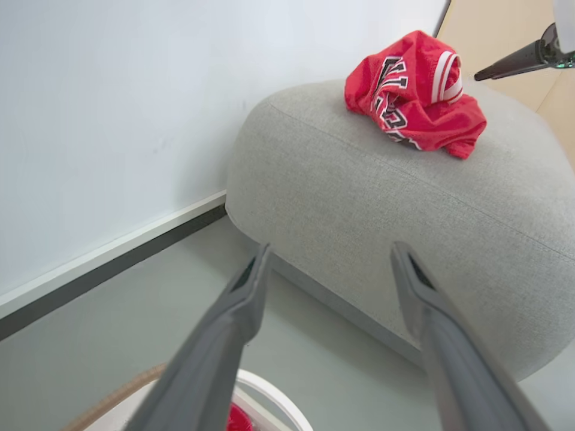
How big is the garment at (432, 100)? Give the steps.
Actual size ≈ 18.0 cm
Opposite edges: (367, 56), (480, 133)
Apparent size = √((480 - 367)² + (133 - 56)²) = 137 px
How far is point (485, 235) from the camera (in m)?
0.340
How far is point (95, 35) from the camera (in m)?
0.318
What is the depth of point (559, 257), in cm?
32.8
